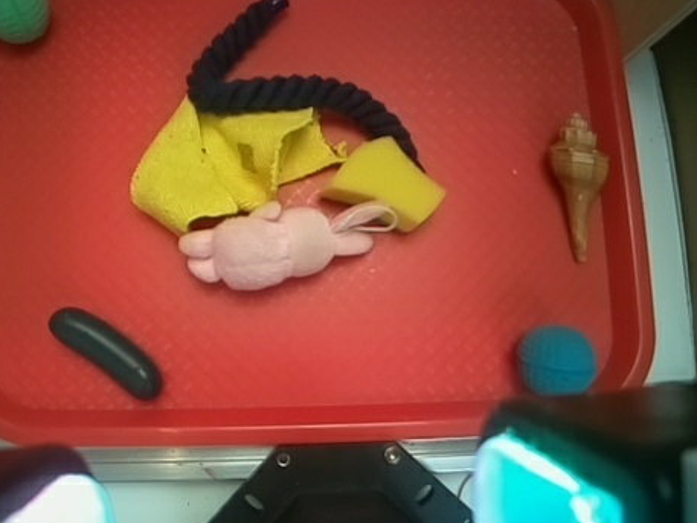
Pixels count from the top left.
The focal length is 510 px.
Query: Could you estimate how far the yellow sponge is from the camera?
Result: 0.274 metres.
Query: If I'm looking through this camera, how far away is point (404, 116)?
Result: 0.314 metres.
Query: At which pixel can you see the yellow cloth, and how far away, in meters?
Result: (208, 168), 0.276 metres
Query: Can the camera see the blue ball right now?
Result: Yes.
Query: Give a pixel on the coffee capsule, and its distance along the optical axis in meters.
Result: There isn't a coffee capsule in this view.
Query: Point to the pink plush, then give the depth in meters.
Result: (269, 249), 0.252 metres
